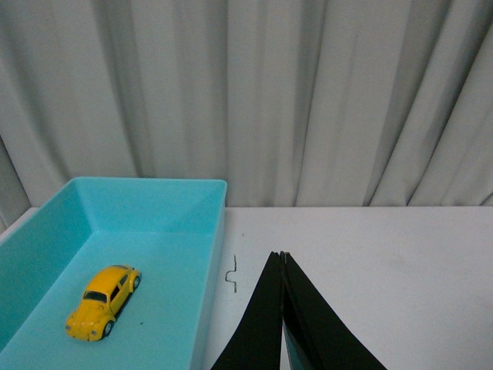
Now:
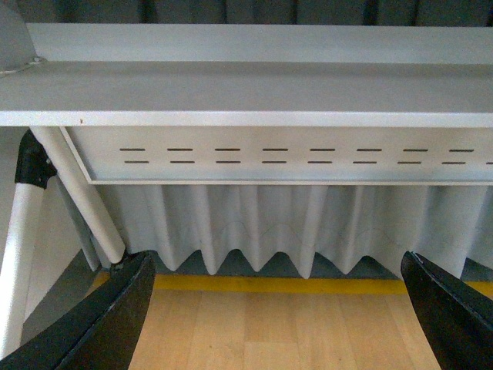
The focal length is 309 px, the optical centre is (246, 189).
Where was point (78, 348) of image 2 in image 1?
on the gripper
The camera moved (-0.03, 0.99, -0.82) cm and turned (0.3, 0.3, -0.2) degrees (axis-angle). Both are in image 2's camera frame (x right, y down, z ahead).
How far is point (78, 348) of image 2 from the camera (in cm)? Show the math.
In image 1: it moves with the camera, so can't triangulate
Estimated depth ≈ 6.2 cm
